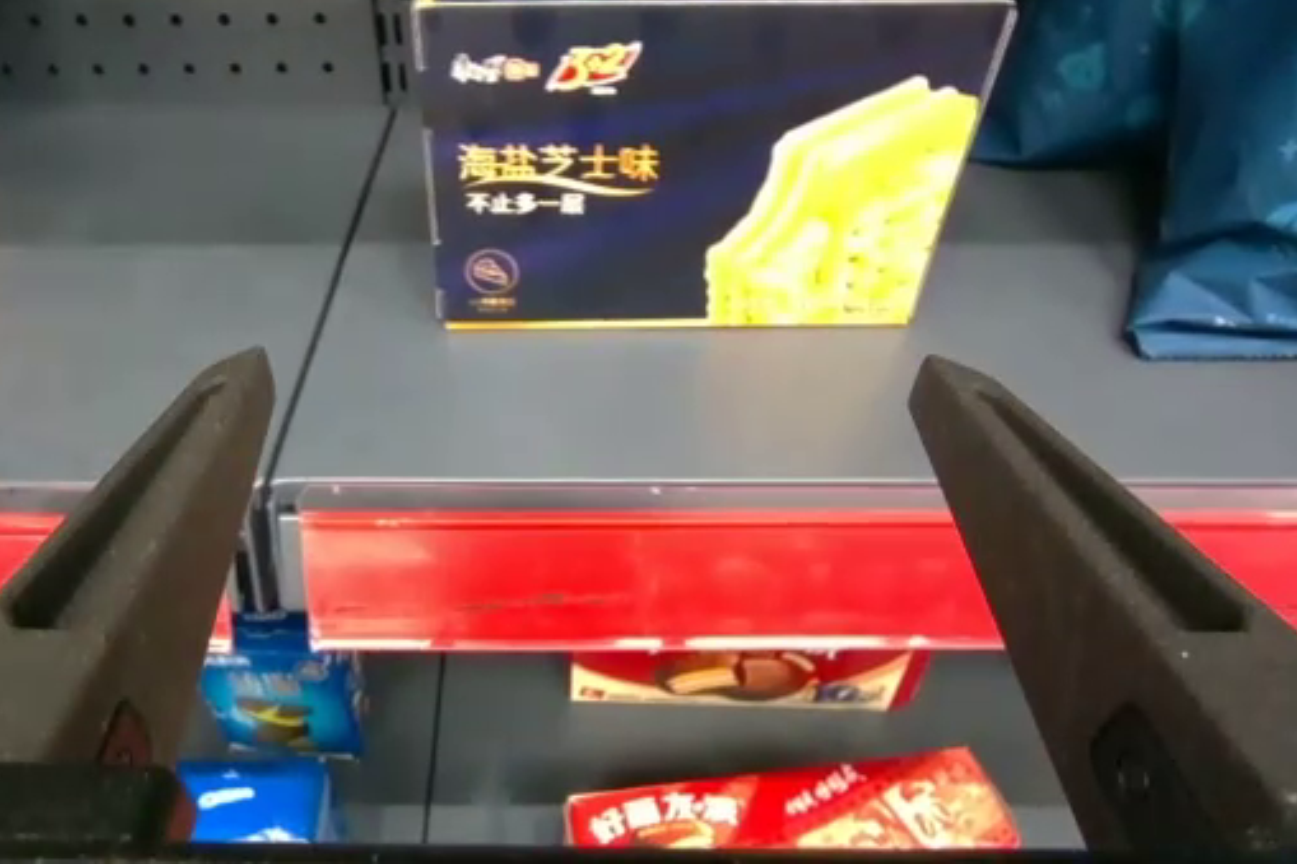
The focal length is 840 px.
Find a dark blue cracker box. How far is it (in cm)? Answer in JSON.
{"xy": [699, 128], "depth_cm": 24.9}
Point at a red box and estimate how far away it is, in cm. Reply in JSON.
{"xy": [913, 801], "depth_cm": 47.1}
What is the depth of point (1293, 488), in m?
0.232
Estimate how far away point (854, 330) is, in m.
0.293
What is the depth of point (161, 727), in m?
0.085
